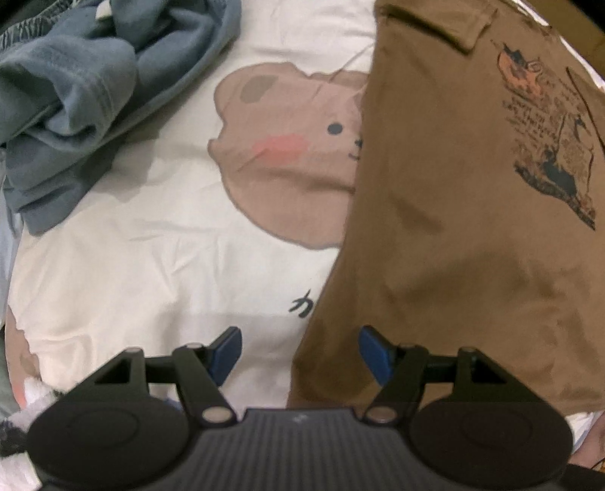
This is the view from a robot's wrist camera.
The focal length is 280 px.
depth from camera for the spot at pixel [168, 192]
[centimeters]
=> roughly 21.0cm
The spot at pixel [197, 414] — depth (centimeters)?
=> roughly 6.1cm
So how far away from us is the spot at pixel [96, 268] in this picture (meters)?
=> roughly 0.201m
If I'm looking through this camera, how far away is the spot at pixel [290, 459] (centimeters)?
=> roughly 4.8cm
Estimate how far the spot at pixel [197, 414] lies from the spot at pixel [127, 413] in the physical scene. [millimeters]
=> roughly 19mm
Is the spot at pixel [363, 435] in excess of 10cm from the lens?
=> no
